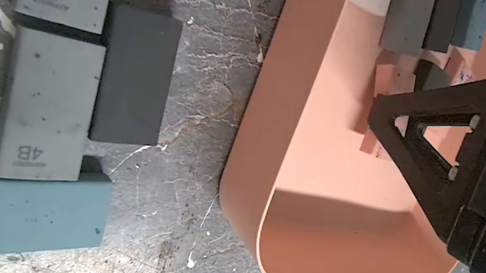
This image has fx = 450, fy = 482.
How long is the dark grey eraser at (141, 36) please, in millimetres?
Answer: approx. 44 millimetres
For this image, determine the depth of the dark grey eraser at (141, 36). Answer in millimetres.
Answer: approx. 151 millimetres
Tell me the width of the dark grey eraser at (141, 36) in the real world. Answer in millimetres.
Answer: approx. 23 millimetres
